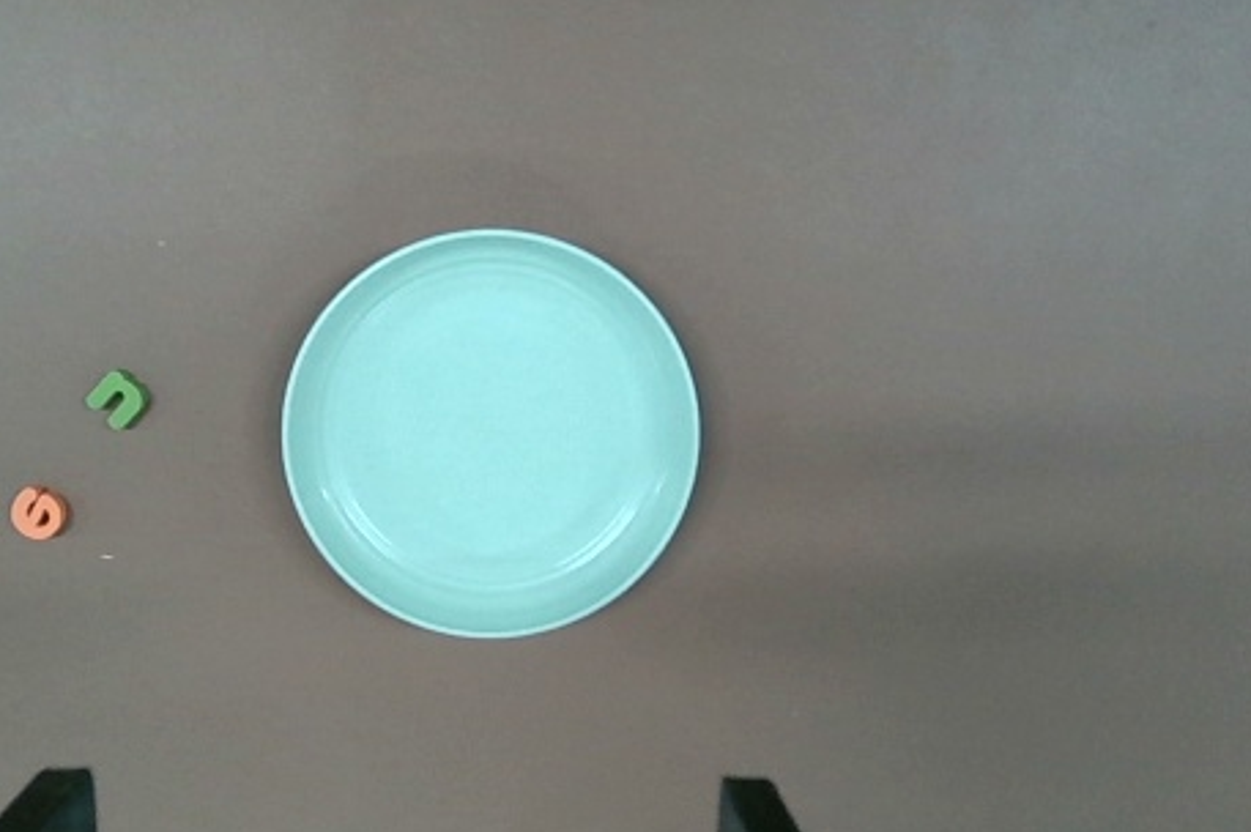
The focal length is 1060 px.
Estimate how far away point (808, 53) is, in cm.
49.4
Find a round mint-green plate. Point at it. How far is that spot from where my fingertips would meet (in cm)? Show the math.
Where the fingertips would meet: pixel (416, 800), depth ≈ 16.4 cm
Round mint-green plate: pixel (488, 398), depth ≈ 52.1 cm
Ahead = object depth - fingertip depth = 52.1 - 16.4 = 35.7 cm
Right of the fingertips ≈ 1.2 cm
Down from the fingertips ≈ -6.8 cm
Distance = √(ahead² + right² + down²) = √(35.7² + 1.2² + (-6.8)²) = 36.4 cm
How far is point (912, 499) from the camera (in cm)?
53.0
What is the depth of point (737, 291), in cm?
51.4
